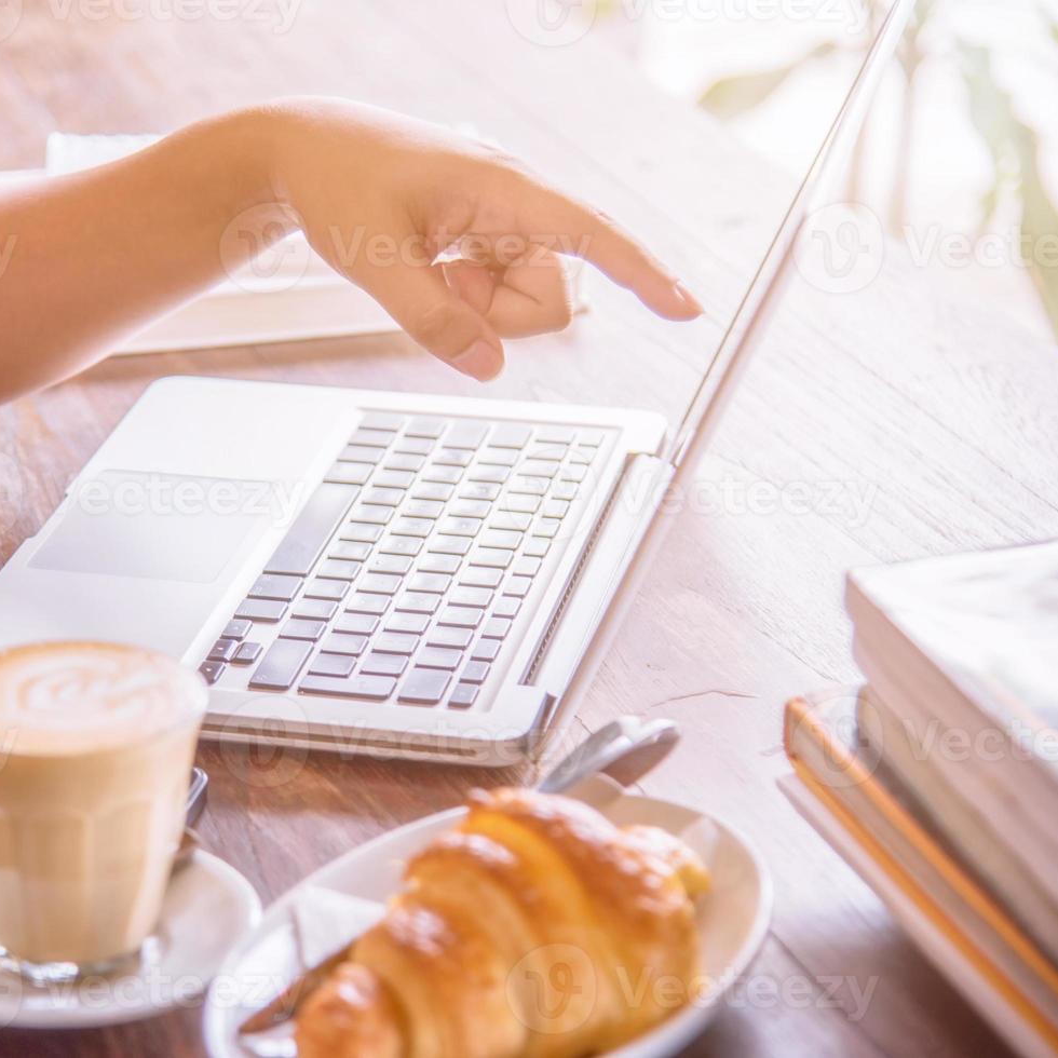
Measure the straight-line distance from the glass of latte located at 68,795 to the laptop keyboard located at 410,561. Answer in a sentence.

They're about 11.4 inches apart.

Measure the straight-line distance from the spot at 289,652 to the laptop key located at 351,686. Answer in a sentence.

They're about 1.3 inches apart.

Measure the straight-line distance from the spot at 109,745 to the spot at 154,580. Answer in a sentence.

They're about 10.6 inches apart.

